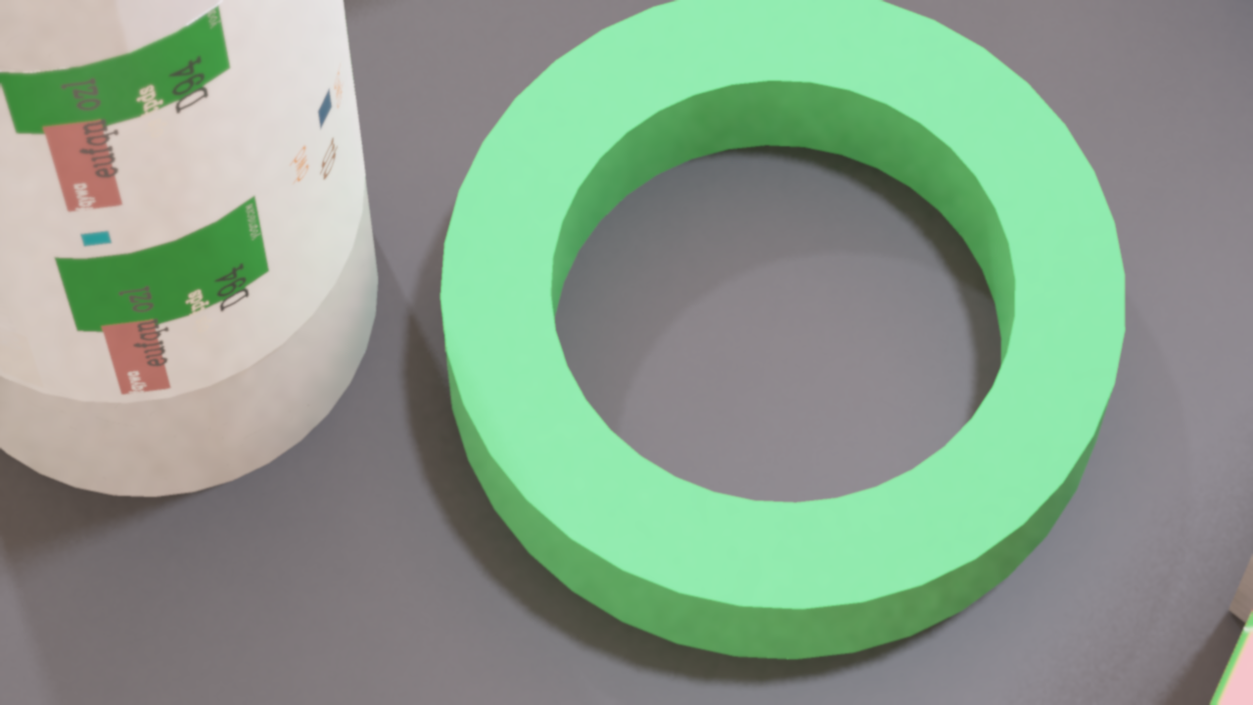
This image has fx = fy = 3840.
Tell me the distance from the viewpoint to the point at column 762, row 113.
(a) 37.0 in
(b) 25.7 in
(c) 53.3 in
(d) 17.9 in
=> (b) 25.7 in
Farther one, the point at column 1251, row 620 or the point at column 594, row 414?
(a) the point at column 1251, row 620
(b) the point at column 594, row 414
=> (b) the point at column 594, row 414
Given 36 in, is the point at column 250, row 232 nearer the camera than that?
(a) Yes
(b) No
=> (a) Yes
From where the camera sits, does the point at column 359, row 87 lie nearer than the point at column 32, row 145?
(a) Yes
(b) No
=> (b) No
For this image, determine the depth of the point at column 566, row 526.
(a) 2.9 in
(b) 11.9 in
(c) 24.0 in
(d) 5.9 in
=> (c) 24.0 in
